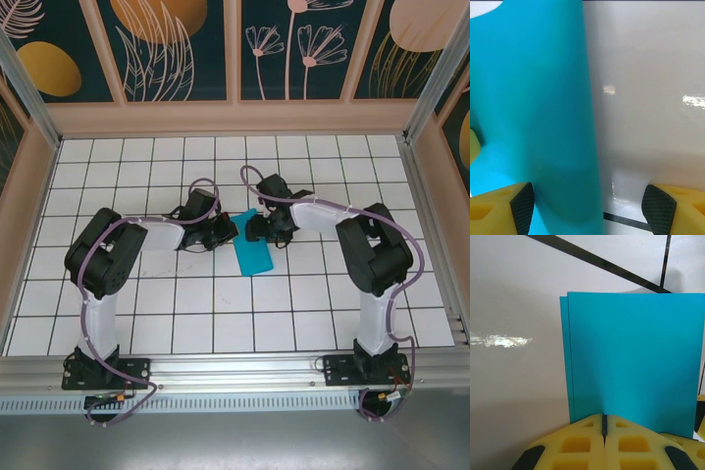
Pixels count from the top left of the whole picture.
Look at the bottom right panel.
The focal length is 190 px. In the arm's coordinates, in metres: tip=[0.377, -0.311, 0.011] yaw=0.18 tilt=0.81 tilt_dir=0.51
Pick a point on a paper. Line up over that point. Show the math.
Paper: at (637, 362)
Where the gripper would land: (600, 421)
Offset right in the picture ≈ 0.022 m
Offset up in the picture ≈ 0.026 m
Picture right, in the arm's axes = (cos(yaw), sin(yaw)) = (cos(0.18), sin(0.18)) = (0.984, 0.179)
Picture up, in the arm's axes = (-sin(yaw), cos(yaw)) = (-0.179, 0.984)
Move = offset right × picture right + offset up × picture up = 0.022 × (0.984, 0.179) + 0.026 × (-0.179, 0.984) = (0.017, 0.030) m
New position = tip + move = (0.377, -0.311) + (0.017, 0.030) = (0.394, -0.281) m
Length of the move = √(0.017² + 0.030²) = 0.034 m
Lined up already (within 0.02 m)? 0.034 ≥ 0.02, so no
